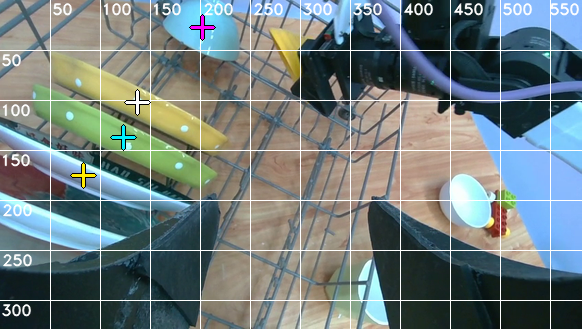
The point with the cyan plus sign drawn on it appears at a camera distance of 9.4 inches.
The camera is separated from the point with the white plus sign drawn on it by 9.9 inches.
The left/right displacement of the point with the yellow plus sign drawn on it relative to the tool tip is 6.2 inches to the left.
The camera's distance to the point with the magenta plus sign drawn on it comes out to 16.6 inches.
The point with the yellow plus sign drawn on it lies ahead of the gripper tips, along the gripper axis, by 2.1 inches.
